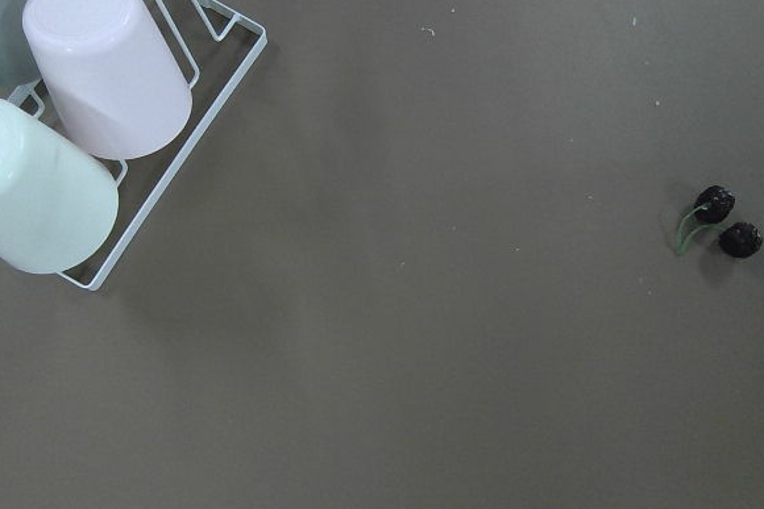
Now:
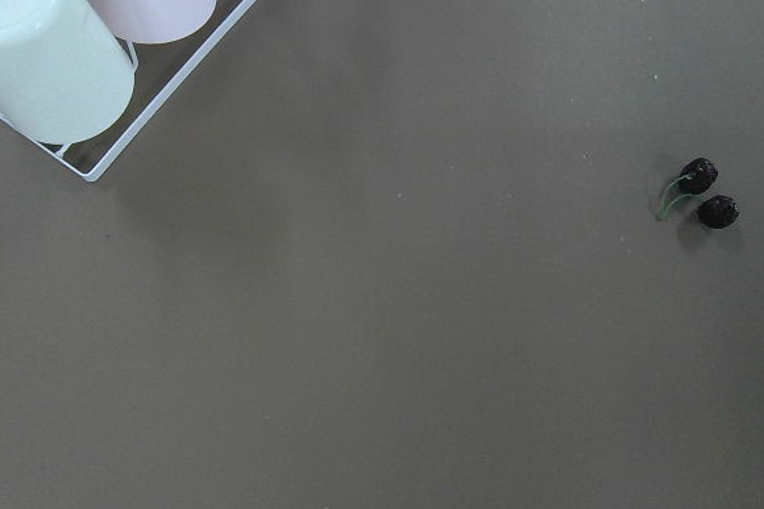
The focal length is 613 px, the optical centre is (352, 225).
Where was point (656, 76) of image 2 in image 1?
[658, 103]
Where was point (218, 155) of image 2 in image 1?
[216, 247]
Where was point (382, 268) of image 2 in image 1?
[394, 342]
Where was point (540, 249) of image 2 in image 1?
[556, 302]
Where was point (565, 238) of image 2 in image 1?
[581, 287]
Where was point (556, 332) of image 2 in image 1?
[582, 387]
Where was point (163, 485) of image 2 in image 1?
out of view
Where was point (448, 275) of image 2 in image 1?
[462, 341]
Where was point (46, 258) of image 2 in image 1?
[59, 373]
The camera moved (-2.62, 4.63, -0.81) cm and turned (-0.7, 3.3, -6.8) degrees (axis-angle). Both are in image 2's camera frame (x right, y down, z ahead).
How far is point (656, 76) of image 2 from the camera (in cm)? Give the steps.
In image 1: (658, 103)
Lens distortion: small
With the camera's turn undone = (658, 103) rotated by (0.7, -3.3, 6.8) degrees = (628, 133)
Disparity in y = 133 - 76 = 57 px
Pixels from centre = 133 - 225 = -92 px
Depth = (focal length × move down - pixels from centre × move ahead) / disparity = (613 × 4.63 - (-92) × (-0.81)) / 57 = (2838.19 - 74.52) / 57 = 2763.67 / 57 = 48.5 cm
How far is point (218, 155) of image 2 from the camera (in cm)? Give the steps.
In image 1: (216, 247)
Lens distortion: small
With the camera's turn undone = (216, 247) rotated by (0.7, -3.3, 6.8) degrees = (177, 221)
Disparity in y = 221 - 155 = 66 px
Pixels from centre = 221 - 225 = -4 px
Depth = (focal length × move down - pixels from centre × move ahead) / disparity = (613 × 4.63 - (-4) × (-0.81)) / 66 = (2838.19 - 3.24) / 66 = 2834.95 / 66 = 43.0 cm
